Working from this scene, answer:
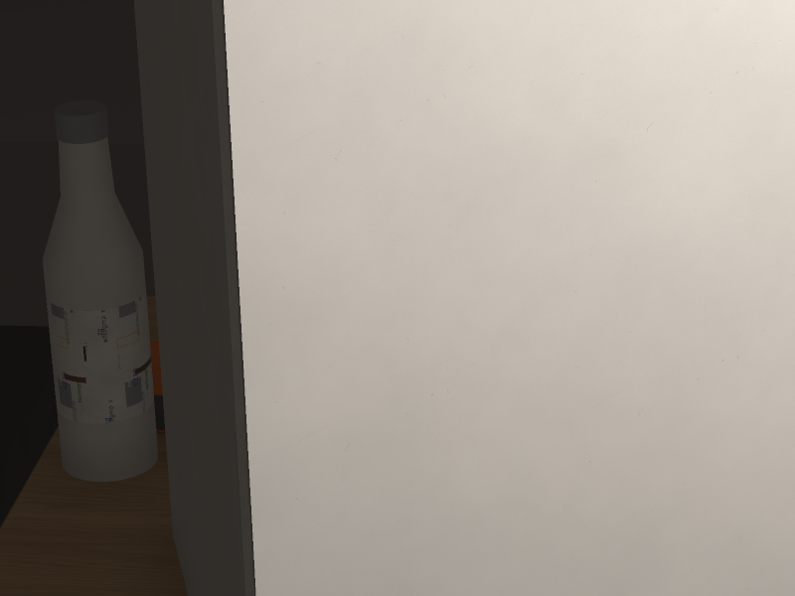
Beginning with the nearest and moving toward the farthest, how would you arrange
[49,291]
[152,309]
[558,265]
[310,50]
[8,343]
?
[310,50] → [558,265] → [49,291] → [152,309] → [8,343]

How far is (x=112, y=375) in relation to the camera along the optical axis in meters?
1.211

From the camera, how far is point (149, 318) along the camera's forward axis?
146.6 centimetres

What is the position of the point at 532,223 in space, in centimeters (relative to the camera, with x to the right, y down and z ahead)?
(5.3, -2.9, 78.5)

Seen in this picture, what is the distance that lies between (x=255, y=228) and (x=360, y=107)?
61 mm

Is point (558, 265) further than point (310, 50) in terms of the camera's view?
Yes

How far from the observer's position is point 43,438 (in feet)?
9.320

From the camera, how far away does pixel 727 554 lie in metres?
0.867

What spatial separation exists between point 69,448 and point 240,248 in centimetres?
51.0

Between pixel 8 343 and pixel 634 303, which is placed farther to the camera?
pixel 8 343

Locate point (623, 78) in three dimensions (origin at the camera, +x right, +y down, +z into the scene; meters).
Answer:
(0.087, -0.084, 0.770)

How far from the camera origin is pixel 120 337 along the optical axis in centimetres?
120.4

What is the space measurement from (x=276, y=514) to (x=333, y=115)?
0.551 ft

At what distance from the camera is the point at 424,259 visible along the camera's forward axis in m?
0.781

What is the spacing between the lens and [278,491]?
2.642 ft

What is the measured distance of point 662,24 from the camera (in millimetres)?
765

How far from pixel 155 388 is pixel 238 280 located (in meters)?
0.524
